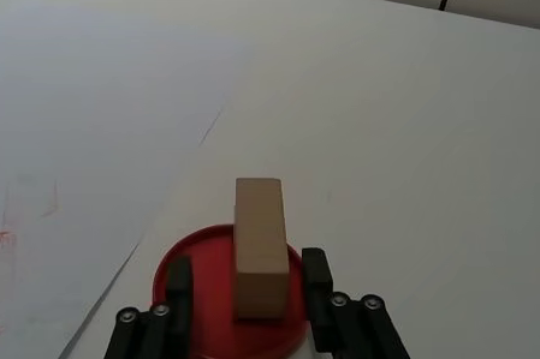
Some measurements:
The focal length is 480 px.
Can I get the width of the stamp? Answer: A gripper closing on the stamp needs an opening of about 1.9 centimeters.
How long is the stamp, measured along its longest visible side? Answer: The true length of the stamp, not its pixel size, is 5.3 centimeters.
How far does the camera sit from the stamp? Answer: The stamp has a depth from the camera of 17.1 centimeters.
